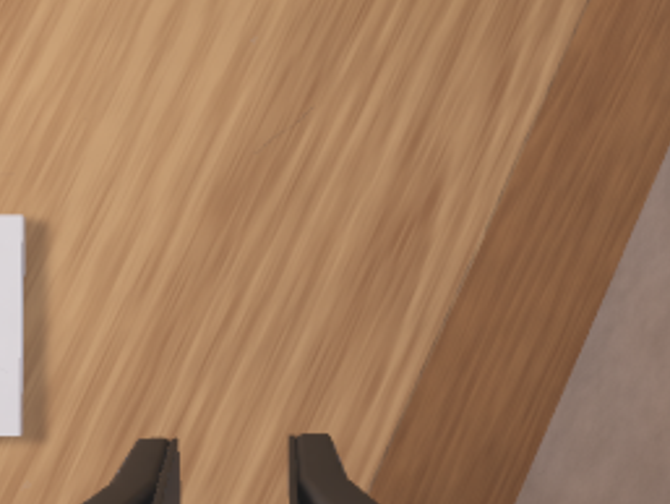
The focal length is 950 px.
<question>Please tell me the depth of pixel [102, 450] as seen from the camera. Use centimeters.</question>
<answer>41.8 cm</answer>
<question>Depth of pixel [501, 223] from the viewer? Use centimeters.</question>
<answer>111.2 cm</answer>
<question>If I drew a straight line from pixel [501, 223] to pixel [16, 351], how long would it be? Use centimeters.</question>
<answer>78.1 cm</answer>
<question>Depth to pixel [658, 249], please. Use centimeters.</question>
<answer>103.3 cm</answer>
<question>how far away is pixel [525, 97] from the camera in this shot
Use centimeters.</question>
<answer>44.0 cm</answer>
